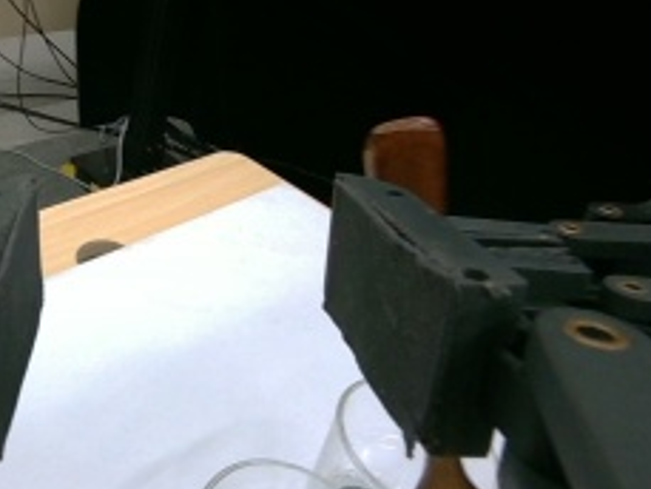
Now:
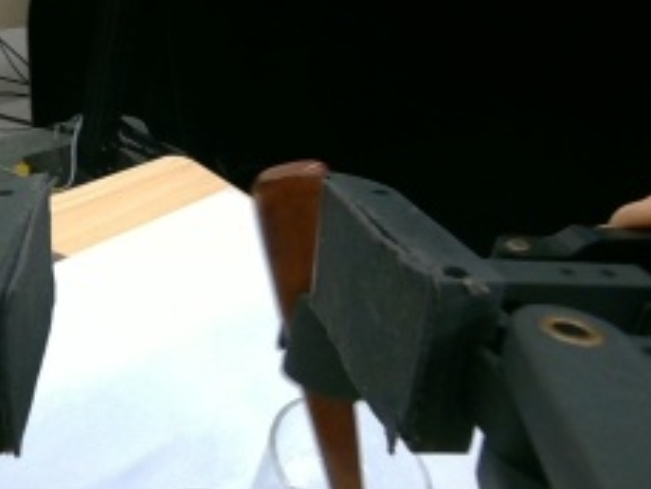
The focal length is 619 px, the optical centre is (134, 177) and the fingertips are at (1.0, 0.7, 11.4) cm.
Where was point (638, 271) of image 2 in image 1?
out of view
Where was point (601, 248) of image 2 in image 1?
out of view
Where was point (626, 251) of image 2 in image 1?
out of view
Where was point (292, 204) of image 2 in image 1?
[405, 156]
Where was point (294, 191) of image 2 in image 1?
[406, 144]
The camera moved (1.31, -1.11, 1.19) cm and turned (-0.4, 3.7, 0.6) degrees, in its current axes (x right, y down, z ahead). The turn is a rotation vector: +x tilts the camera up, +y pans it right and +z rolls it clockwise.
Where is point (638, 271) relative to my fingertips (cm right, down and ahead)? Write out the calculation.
Same point in image 1: out of view, so can't triangulate
Estimated depth ≈ 15.4 cm
Right of the camera ≈ 12.7 cm
Down from the camera ≈ 2.4 cm
Offset = (right, down, depth) - fingertips = (12.7, 2.4, 15.4) - (1.0, 0.7, 11.4) = (11.7, 1.7, 4.0) cm
Between the fingers? no
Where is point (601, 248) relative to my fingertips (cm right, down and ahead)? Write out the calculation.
Same point in image 1: out of view, so can't triangulate
Estimated depth ≈ 16.2 cm
Right of the camera ≈ 12.4 cm
Down from the camera ≈ 1.9 cm
Offset = (right, down, depth) - fingertips = (12.4, 1.9, 16.2) - (1.0, 0.7, 11.4) = (11.4, 1.2, 4.8) cm
Between the fingers? no
